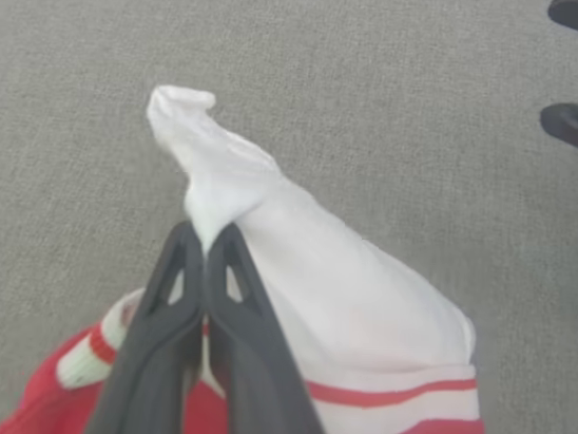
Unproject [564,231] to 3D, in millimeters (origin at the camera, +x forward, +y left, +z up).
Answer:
(298, -149, -7)

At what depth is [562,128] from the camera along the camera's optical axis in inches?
6.33

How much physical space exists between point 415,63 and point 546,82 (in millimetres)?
85

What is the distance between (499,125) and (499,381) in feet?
0.510

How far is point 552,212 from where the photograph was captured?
30.2 centimetres

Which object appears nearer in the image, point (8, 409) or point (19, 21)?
point (8, 409)

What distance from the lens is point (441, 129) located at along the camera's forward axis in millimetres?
326

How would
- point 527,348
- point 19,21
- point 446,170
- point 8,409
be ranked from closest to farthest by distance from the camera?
point 8,409
point 527,348
point 446,170
point 19,21

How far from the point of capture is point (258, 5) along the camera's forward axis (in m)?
0.376

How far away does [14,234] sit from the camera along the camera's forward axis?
27.9 cm

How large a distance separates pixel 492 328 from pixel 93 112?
0.869 feet

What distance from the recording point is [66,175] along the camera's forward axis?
0.298 m

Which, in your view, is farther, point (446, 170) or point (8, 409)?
point (446, 170)

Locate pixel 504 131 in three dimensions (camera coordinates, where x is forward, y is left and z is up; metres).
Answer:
(0.328, -0.131, 0.053)

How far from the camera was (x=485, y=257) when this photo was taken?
28.7cm

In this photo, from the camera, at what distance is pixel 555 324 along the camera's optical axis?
27.4 centimetres

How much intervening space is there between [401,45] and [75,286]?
264 mm

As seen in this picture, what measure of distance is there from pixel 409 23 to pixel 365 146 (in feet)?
0.382

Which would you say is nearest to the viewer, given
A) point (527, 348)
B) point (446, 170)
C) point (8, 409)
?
point (8, 409)

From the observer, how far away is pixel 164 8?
37.3cm

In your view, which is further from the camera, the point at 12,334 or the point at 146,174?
the point at 146,174

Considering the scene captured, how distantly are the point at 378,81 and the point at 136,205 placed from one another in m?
0.176

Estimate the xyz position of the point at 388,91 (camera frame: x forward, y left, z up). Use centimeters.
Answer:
(34.0, -6.4, 8.2)
